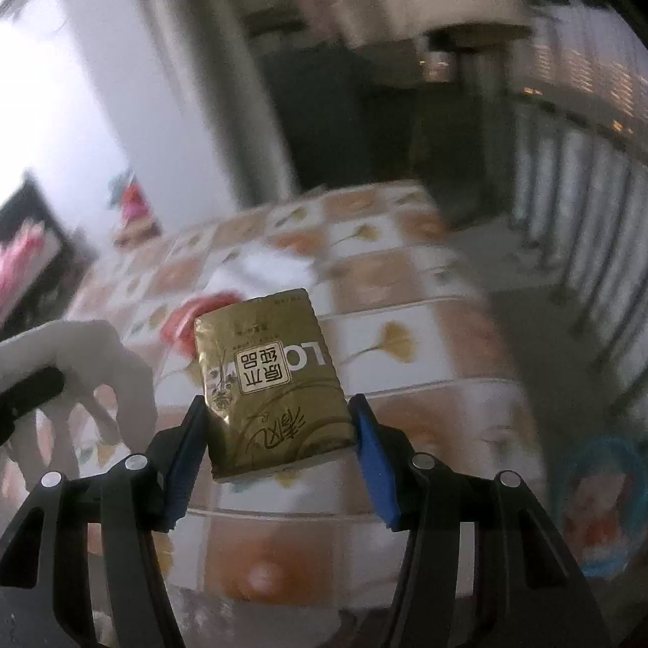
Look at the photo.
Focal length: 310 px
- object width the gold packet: 2.0 inches.
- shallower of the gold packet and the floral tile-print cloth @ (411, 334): The gold packet.
